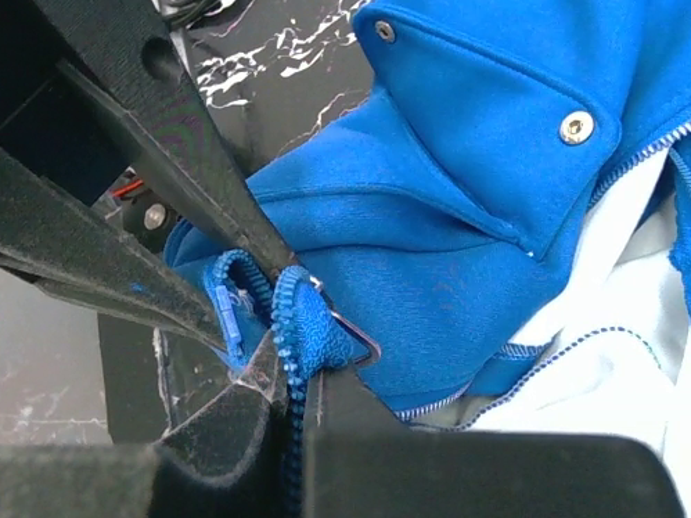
What's the distance from my viewpoint to the point at (395, 322)?
A: 308 mm B: 212 mm
Answer: B
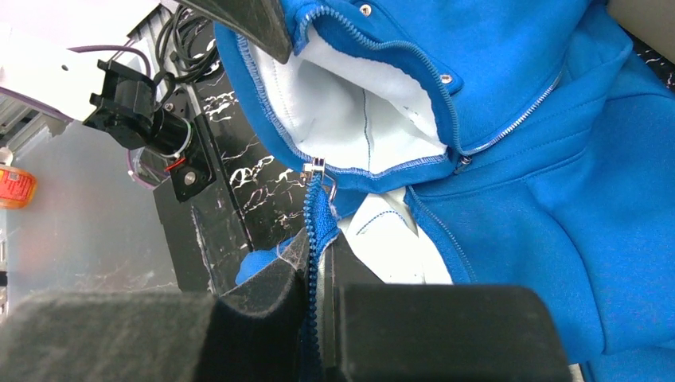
What's the distance from my viewpoint to the point at (563, 171)?
A: 135 mm B: 289 mm C: 63 mm
Answer: B
